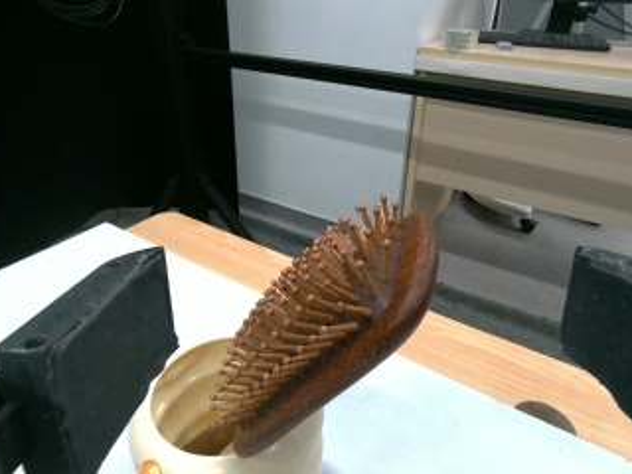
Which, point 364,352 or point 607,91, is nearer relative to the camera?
point 364,352

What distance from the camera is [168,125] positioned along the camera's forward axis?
1.470m

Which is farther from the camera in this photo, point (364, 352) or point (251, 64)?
point (251, 64)

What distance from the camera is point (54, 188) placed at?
4.423 ft

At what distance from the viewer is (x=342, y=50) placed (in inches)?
52.92

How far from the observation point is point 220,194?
1554 mm

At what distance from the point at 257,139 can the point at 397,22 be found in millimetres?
705

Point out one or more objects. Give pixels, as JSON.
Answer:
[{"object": "cup", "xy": [208, 415]}]

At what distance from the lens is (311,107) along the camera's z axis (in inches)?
59.34

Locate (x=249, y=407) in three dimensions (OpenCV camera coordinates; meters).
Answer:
(-0.027, 0.070, 0.177)

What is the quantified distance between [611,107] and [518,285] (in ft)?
2.628

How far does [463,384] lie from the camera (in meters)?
0.351

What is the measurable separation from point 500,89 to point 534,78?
25.4 centimetres

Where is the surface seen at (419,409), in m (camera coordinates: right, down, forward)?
(0.081, 0.135, 0.331)

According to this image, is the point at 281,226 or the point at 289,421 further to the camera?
the point at 281,226

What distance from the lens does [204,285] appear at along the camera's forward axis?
1.529 ft

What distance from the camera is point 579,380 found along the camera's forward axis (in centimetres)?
37.8

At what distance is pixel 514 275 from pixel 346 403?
1367mm
